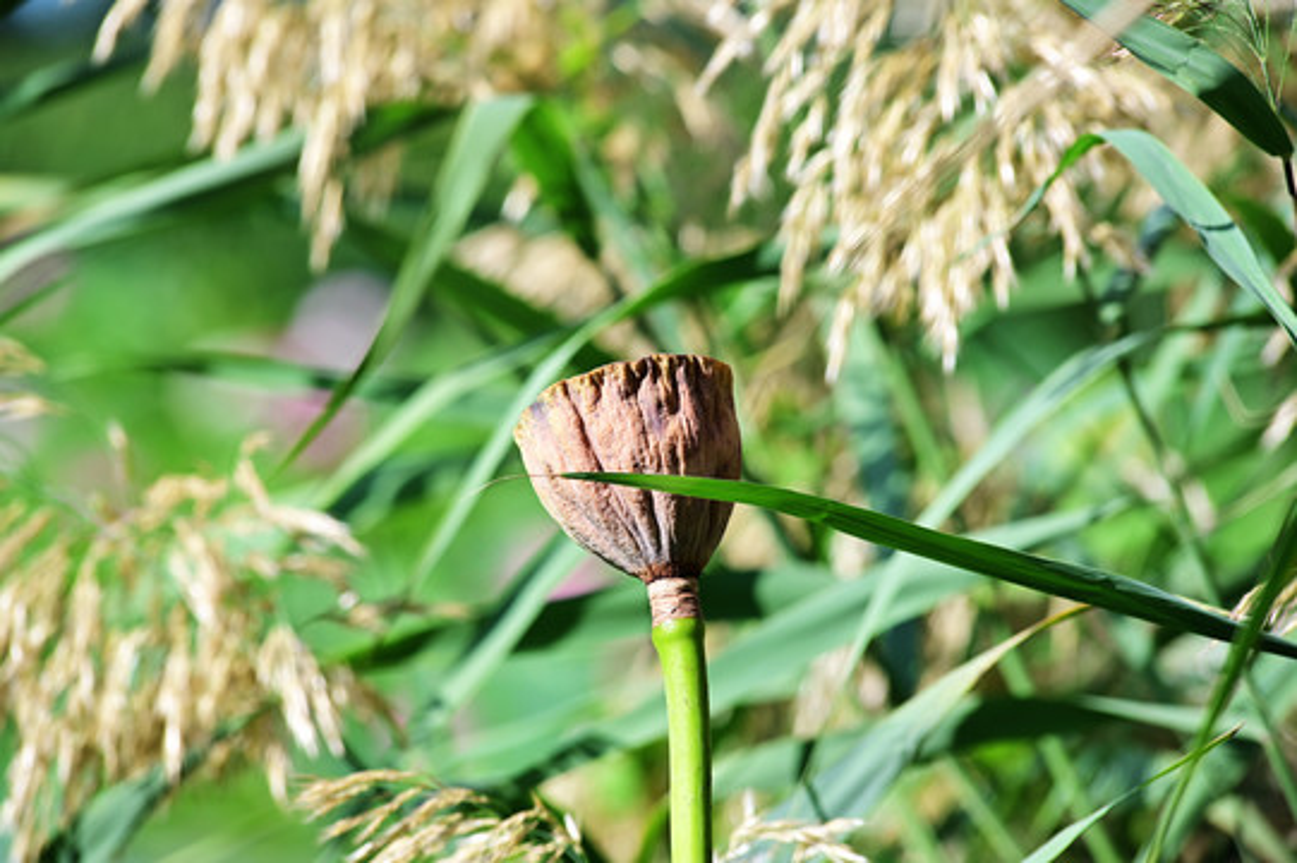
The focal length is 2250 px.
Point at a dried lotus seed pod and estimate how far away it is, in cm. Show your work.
Location: (636, 442)
Opposite edges: (624, 363), (653, 581)
Size in the image = √((653 - 624)² + (581 - 363)²) = 220 px
Physical size ≈ 7.5 cm
Depth = focal length × physical size / size in the image = 2250 × 7.5 / 220 = 76.7 cm
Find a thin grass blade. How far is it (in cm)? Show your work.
Location: (435, 236)
Opposite edges: (281, 466), (511, 97)
Size in the image = √((511 - 281)² + (466 - 97)²) = 435 px
Physical size ≈ 21.5 cm
Depth = focal length × physical size / size in the image = 2250 × 21.5 / 435 = 111.2 cm
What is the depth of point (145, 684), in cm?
107.7
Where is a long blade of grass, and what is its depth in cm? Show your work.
Location: (753, 653)
Opposite edges: (447, 768), (1104, 514)
Size in the image = √((1104 - 447)² + (768 - 514)²) = 704 px
Physical size ≈ 32.8 cm
Depth = focal length × physical size / size in the image = 2250 × 32.8 / 704 = 104.8 cm
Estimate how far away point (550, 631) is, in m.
1.118
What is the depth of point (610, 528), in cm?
76.8
